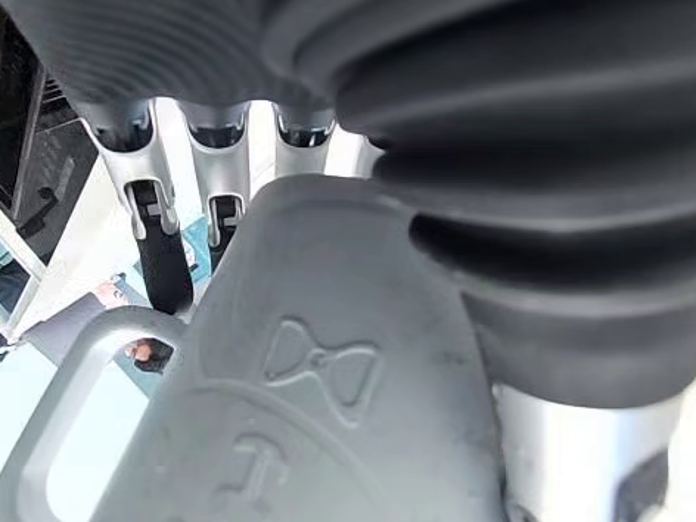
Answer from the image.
(1) What's the distance from my viewpoint to the spot at pixel (227, 64)? Give it in millimetres.
Solution: Around 75 mm.
(2) please estimate depth for the spot at pixel (313, 239)
Give it in millimetres.
Solution: Around 84 mm.
(3) Estimate how far from the lens the spot at pixel (463, 86) is. Give it in millimetres.
Solution: Around 53 mm.
(4) How far from the camera would you say the spot at pixel (332, 221) is? Give it in millimetres.
Solution: Around 86 mm.
(5) distance from camera to the spot at pixel (472, 415)? Give it in millimetres.
Solution: Around 76 mm.
(6) What's the distance to the spot at pixel (165, 223) from the camera position? Give it in millimetres.
Solution: Around 138 mm.
(7) Guess how far the spot at pixel (165, 269) is from the lens. Give it in millimetres.
Solution: Around 140 mm.
